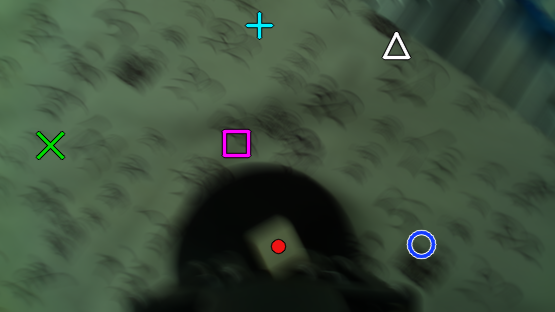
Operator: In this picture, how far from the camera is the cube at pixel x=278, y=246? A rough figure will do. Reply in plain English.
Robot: In this image, the depth of the cube at pixel x=278, y=246 is roughly 29 centimeters.
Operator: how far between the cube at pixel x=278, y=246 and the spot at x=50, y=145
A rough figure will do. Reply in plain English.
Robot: The spot at x=50, y=145 lies at a distance from the cube at pixel x=278, y=246 of about 22 centimeters.
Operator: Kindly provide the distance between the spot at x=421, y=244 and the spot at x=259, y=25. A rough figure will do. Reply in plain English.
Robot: The actual distance between the spot at x=421, y=244 and the spot at x=259, y=25 is close to 24 centimeters.
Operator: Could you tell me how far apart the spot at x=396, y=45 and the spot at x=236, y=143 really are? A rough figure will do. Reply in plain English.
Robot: The distance from the spot at x=396, y=45 to the spot at x=236, y=143 is 16 centimeters.
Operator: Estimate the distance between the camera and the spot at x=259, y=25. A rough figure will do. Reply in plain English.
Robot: From the viewpoint of this photo, the spot at x=259, y=25 is 35 centimeters away.
